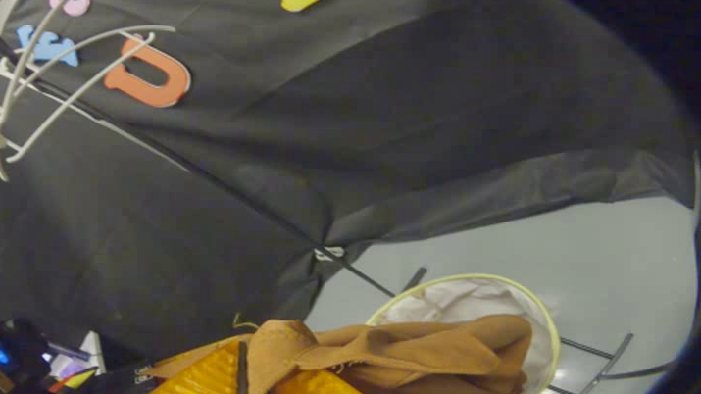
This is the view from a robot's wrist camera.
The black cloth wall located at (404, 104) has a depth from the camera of 82.0 cm.
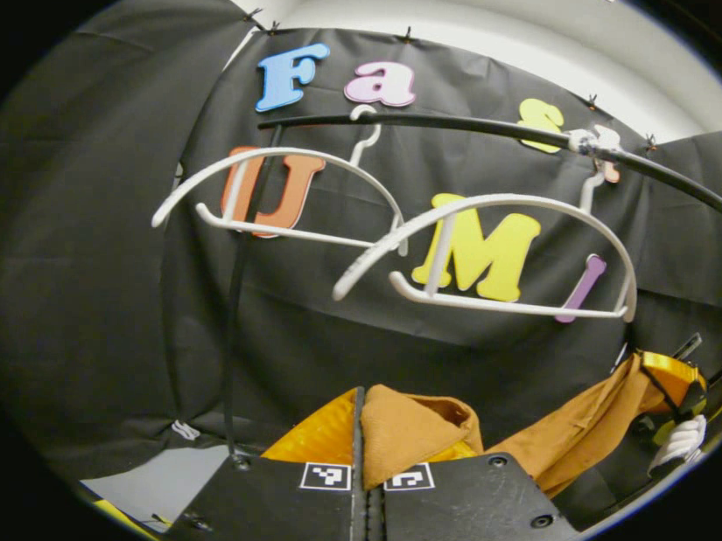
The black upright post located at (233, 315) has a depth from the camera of 37.4 cm.
